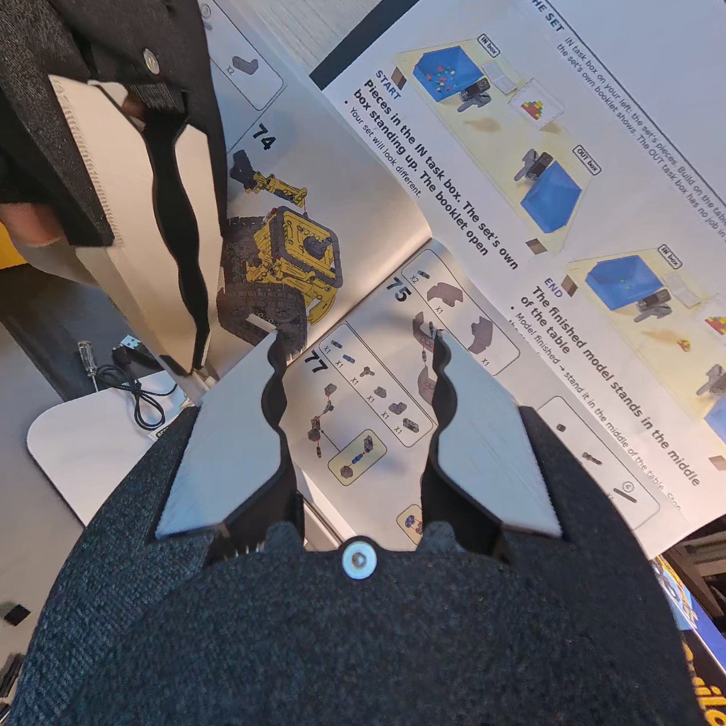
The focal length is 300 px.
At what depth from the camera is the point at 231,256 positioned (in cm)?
14.9

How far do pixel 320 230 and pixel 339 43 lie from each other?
9.5cm

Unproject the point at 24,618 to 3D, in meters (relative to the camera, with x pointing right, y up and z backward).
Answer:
(-0.194, -0.146, -0.174)

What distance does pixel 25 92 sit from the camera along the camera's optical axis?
70 millimetres

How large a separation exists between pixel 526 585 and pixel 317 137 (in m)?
0.175

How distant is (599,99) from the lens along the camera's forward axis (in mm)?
144

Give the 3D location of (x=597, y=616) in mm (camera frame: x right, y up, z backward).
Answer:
(37, -40, -48)

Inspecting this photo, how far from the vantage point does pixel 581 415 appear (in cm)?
14.6

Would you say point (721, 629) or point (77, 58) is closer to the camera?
point (77, 58)

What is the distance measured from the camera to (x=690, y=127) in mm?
144

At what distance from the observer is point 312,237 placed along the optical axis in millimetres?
144

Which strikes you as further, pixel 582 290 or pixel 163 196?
pixel 582 290

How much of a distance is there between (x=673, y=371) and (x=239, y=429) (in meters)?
0.188

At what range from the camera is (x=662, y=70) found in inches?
5.67

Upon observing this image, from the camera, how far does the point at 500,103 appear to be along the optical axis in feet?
0.478

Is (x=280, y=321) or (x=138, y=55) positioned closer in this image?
(x=138, y=55)

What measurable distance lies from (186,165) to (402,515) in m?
0.180
